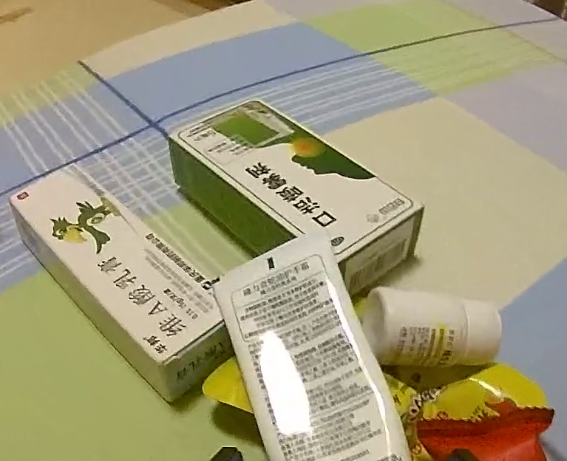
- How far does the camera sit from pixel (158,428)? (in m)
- 0.18m
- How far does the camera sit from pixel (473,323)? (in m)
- 0.19m
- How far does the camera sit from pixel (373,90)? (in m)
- 0.36m
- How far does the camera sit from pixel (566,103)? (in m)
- 0.38m
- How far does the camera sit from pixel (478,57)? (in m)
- 0.42m
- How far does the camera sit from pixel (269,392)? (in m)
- 0.17m
